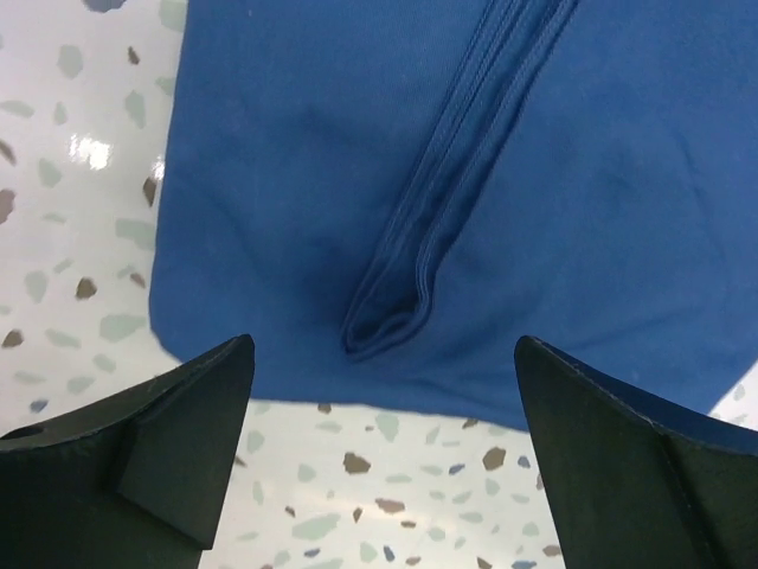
From the fingertips, the distance to the wrap at [474, 154] comes to 7.1 centimetres.
